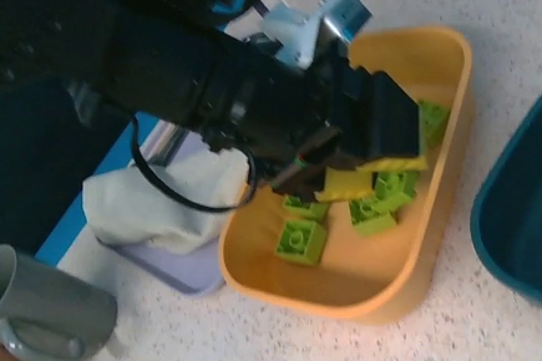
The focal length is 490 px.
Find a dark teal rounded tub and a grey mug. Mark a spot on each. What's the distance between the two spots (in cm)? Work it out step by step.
Dark teal rounded tub: pixel (511, 211), depth ≈ 32.7 cm
Grey mug: pixel (31, 305), depth ≈ 41.2 cm
Difference in the image plane ≈ 38.3 cm
Depth difference = 41.2 - 32.7 = 8.5 cm
Distance = √(difference in the image plane² + depth difference²) = √(38.3² + 8.5²) = 39.2 cm
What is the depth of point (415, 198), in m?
0.390
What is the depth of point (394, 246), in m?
0.379
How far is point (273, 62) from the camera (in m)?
0.257
